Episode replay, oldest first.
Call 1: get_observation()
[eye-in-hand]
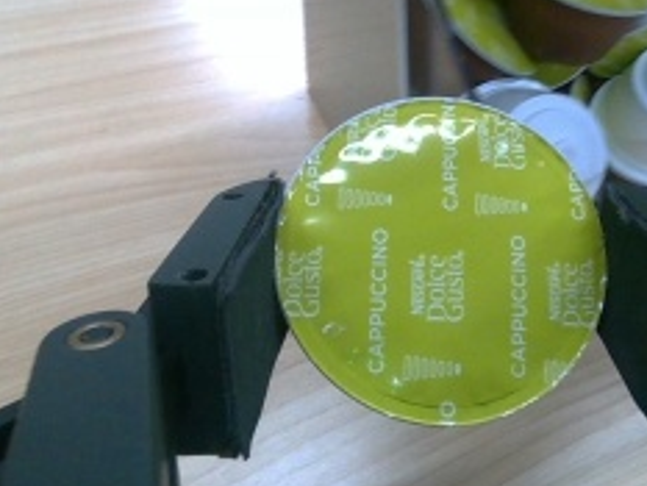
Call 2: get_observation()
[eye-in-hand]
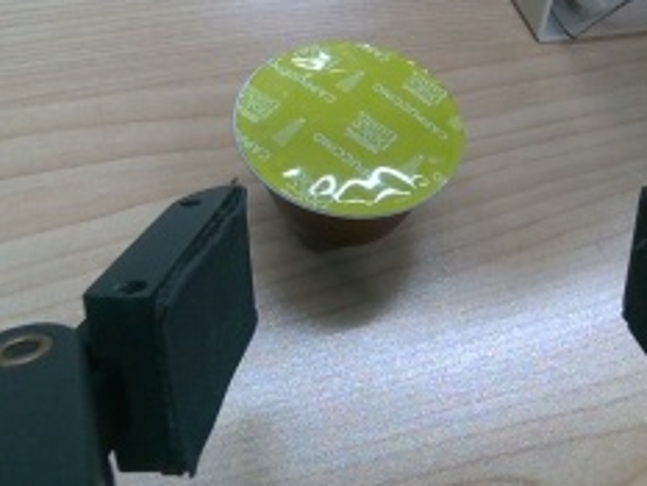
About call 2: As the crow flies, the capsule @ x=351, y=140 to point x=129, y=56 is 95 millimetres.
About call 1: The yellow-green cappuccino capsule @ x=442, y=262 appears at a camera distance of 84 millimetres.
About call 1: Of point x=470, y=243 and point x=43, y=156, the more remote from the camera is point x=43, y=156.
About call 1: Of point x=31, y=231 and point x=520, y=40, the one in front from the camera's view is point x=520, y=40.
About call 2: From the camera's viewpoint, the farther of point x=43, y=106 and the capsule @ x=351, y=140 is point x=43, y=106.
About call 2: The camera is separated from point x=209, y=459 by 136 millimetres.
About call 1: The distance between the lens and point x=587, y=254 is 84 millimetres.
